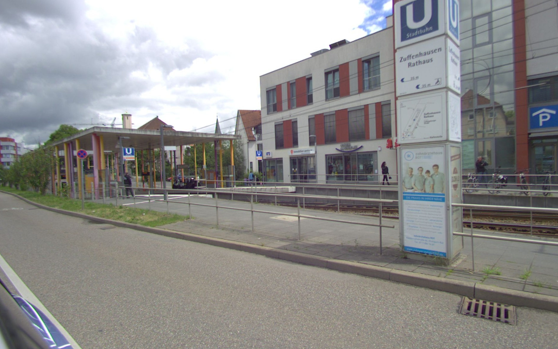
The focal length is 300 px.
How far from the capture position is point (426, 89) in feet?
14.8

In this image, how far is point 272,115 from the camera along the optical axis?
33.4 m

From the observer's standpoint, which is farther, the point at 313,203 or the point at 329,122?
the point at 329,122

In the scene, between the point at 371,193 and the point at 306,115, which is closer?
the point at 371,193

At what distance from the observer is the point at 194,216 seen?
33.1 ft

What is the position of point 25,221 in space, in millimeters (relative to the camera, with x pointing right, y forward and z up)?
(-10497, 12186, -1891)

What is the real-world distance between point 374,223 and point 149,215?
26.0 feet

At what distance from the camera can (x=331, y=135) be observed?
2790 cm

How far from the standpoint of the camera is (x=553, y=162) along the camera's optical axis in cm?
1806

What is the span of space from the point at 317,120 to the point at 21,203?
2451 centimetres

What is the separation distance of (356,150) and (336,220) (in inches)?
724

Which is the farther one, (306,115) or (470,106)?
(306,115)

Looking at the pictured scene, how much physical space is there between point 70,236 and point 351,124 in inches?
889

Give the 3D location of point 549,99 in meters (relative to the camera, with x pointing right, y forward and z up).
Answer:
(15.85, 17.53, 4.27)

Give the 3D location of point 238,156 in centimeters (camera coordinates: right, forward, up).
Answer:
(-716, 5242, 319)

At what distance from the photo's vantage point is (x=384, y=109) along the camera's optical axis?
2423 centimetres

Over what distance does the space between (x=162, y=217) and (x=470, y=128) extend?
64.3ft

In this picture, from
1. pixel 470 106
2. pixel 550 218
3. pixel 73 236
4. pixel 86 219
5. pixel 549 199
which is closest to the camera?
pixel 73 236

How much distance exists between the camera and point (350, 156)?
2685cm

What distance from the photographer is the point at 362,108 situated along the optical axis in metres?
25.4

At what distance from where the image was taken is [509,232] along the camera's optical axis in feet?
22.1

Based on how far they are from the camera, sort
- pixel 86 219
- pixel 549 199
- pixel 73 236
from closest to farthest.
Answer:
pixel 73 236
pixel 86 219
pixel 549 199

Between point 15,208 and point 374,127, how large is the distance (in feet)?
84.8
